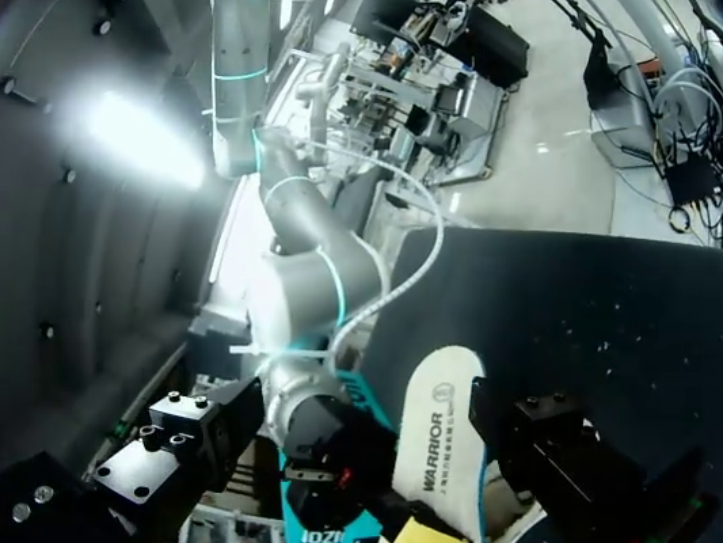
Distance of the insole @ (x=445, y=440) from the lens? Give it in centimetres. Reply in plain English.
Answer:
From where the picture was taken, the insole @ (x=445, y=440) is about 14.5 cm away.
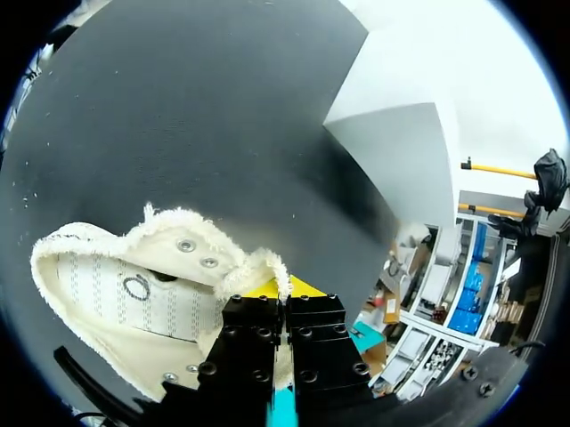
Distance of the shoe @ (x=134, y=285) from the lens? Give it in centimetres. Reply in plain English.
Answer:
From where the picture was taken, the shoe @ (x=134, y=285) is about 10.6 cm away.
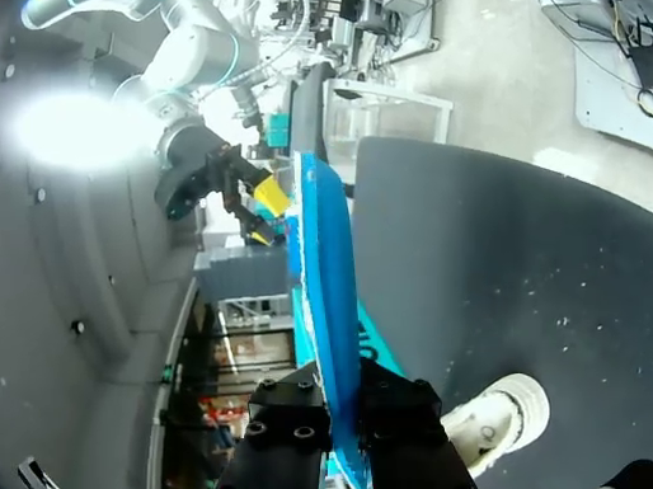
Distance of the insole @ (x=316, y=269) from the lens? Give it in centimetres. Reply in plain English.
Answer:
From where the picture was taken, the insole @ (x=316, y=269) is about 7.6 cm away.
